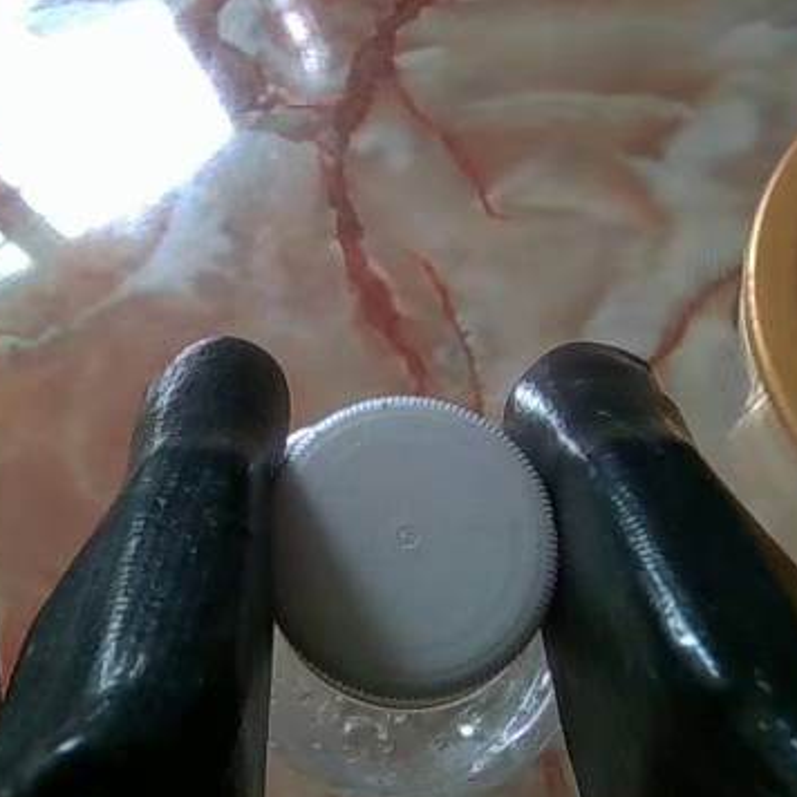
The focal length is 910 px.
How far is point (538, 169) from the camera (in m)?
0.254
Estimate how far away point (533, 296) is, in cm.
23.4
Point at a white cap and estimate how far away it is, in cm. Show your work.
Location: (417, 556)
Endpoints: (415, 399), (415, 704)
Span in pixels = 704 - 399 = 305 px
Real span ~ 2.8 cm
Depth = focal length * real span / span in pixels = 910 * 2.8 / 305 = 8.4 cm
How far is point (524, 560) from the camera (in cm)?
8.1
